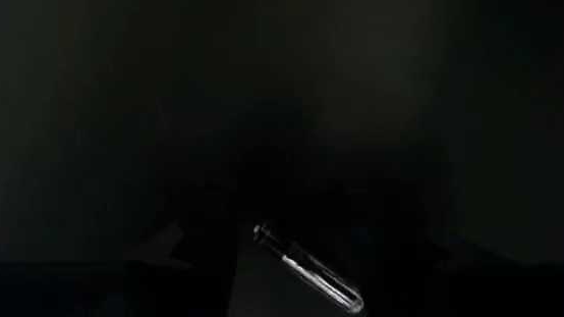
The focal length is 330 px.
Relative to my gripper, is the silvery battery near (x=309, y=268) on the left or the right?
right
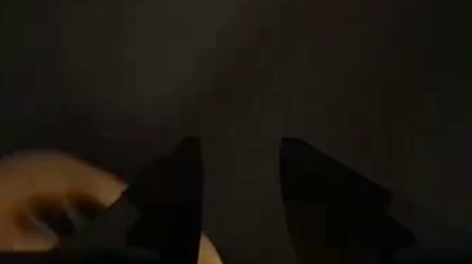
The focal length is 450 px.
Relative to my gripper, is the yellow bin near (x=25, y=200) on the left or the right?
left
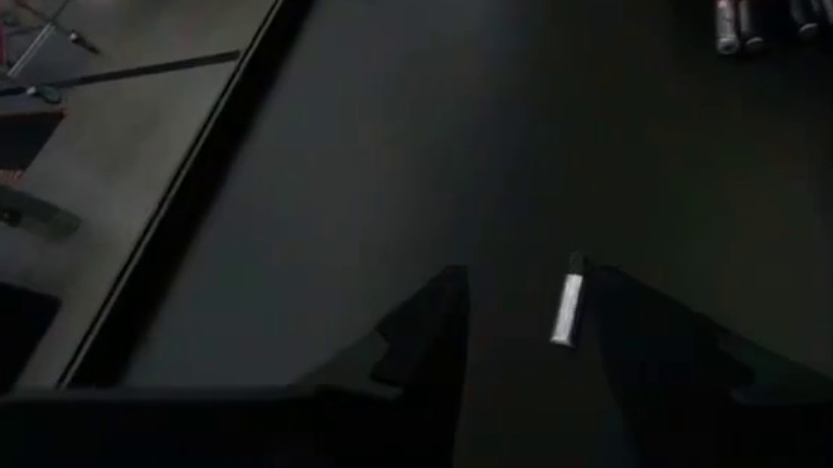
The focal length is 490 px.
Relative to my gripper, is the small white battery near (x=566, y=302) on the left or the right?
right
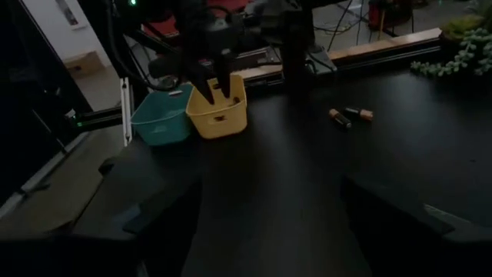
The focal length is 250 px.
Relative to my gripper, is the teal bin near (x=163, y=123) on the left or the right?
left
